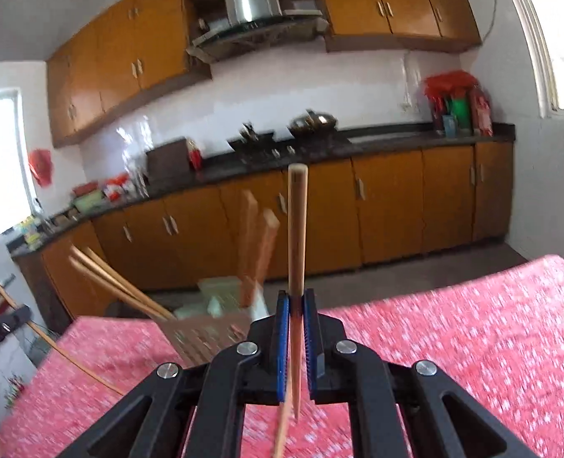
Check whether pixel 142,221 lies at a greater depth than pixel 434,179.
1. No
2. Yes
2
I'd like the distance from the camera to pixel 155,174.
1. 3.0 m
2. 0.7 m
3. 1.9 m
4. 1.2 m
3
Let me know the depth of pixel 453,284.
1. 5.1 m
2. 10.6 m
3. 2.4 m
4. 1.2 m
4
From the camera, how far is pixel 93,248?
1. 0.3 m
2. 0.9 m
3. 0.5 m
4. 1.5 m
4
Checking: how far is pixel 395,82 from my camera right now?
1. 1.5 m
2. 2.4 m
1
